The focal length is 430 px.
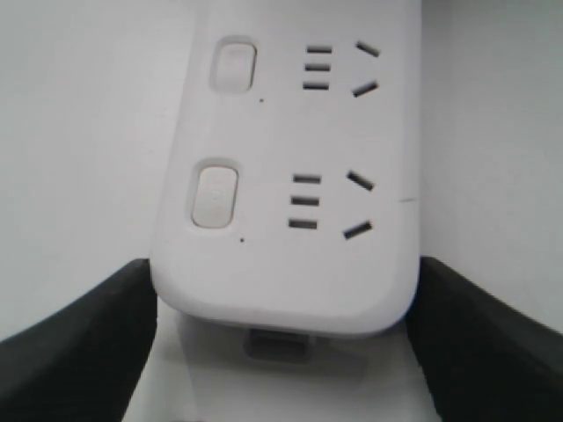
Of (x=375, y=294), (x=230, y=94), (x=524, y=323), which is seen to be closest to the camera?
(x=524, y=323)

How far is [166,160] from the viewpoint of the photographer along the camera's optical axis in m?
0.157

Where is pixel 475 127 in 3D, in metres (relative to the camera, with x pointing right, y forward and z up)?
(0.068, 0.151, 0.022)

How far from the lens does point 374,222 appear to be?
0.110 m

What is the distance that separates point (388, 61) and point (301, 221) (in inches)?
2.15

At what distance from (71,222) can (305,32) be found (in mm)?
102

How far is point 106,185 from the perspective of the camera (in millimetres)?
156

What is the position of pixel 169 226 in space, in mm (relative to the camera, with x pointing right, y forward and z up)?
(-30, 117, -9)

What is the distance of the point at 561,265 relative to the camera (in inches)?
5.23

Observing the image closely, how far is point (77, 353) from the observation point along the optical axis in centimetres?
8.1

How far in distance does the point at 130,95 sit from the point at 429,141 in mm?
113

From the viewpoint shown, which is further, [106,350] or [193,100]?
[193,100]

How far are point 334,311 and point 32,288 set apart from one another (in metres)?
0.103

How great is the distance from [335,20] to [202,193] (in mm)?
67

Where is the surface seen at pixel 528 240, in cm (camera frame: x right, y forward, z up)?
(7.7, 13.6, -1.5)

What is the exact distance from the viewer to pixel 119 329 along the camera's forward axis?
0.319 ft

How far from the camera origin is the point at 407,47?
129 mm

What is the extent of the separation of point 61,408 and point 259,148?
0.075 m

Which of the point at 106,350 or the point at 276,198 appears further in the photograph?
the point at 276,198

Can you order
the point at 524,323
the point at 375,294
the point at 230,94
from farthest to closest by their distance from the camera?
the point at 230,94, the point at 375,294, the point at 524,323

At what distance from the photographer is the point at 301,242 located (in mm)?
111

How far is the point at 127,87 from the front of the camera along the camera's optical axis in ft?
0.556

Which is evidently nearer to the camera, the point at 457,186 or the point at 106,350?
the point at 106,350
